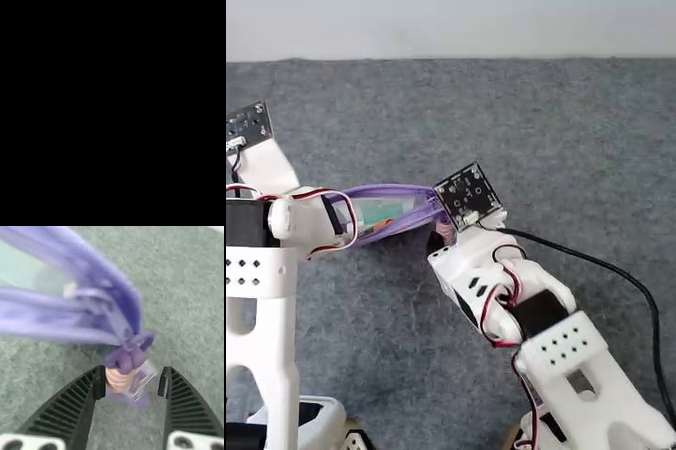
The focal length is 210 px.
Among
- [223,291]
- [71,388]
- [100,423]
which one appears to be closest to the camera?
[71,388]

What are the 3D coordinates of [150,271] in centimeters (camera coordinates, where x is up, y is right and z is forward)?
(9.7, 5.6, 30.5)

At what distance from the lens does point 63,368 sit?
0.798 ft

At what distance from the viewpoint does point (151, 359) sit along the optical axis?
0.249 m

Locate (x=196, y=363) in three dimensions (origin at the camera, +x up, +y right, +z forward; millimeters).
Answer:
(-30, 99, 245)

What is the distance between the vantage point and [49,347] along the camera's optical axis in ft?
0.839

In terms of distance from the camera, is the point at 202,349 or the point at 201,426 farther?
the point at 202,349

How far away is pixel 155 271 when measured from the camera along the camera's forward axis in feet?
0.999

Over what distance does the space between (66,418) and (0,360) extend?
0.631 ft

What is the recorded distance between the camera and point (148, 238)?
333 mm

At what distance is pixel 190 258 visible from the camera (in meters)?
0.313

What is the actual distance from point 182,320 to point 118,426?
0.489 feet

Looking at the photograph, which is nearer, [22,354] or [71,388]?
[71,388]

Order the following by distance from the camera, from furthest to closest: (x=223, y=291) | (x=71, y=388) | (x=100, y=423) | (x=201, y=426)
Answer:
1. (x=223, y=291)
2. (x=100, y=423)
3. (x=71, y=388)
4. (x=201, y=426)

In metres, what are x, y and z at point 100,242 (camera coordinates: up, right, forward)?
(0.150, -0.018, 0.330)

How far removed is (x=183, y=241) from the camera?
328 mm

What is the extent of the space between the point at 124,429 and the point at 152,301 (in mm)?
162

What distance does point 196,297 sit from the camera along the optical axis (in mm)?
284

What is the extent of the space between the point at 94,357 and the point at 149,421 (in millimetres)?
92

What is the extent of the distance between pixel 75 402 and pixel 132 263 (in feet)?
0.845

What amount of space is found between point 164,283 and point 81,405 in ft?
0.785

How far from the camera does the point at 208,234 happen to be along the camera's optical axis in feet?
1.097

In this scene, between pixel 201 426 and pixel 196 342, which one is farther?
pixel 196 342
